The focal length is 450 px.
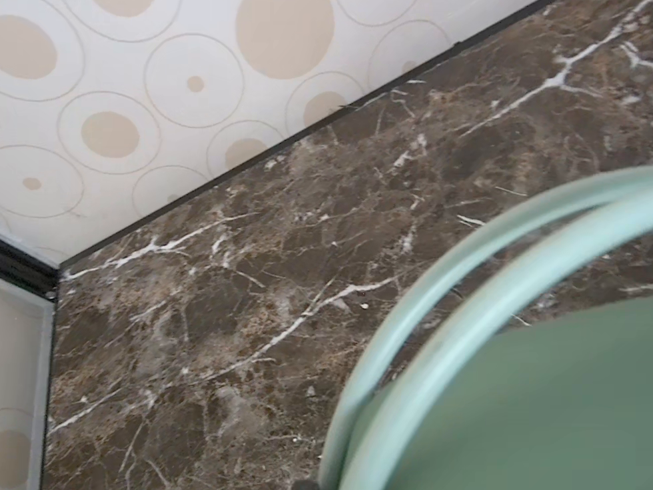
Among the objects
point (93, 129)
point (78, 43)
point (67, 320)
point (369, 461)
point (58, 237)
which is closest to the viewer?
point (369, 461)

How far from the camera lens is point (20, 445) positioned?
50.9cm

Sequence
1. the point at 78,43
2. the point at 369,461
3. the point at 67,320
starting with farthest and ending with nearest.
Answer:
the point at 67,320
the point at 78,43
the point at 369,461

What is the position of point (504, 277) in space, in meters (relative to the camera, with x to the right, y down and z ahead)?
(0.027, 0.005, 0.068)

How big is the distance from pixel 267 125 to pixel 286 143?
0.103ft

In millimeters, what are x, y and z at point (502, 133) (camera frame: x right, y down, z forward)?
(167, -100, 427)

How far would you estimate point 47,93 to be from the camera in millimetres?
453

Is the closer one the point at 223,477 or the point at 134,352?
the point at 223,477

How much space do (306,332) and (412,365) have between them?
346 millimetres

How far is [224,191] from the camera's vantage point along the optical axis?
1.746 feet

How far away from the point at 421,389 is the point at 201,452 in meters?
0.38

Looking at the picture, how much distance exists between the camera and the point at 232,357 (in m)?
0.42

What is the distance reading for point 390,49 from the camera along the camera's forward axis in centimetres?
51.7

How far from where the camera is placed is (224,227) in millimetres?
507

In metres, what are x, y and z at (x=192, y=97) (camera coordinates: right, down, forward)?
(-0.147, -0.152, 0.498)

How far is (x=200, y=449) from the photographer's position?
0.40 m

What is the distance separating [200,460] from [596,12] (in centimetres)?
55.1

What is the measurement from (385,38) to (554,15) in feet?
0.58

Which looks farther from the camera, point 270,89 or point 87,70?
point 270,89

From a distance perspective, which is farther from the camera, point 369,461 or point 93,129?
point 93,129

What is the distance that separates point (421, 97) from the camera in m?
0.48

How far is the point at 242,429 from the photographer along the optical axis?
38.9 cm

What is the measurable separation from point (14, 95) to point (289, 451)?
1.349 feet
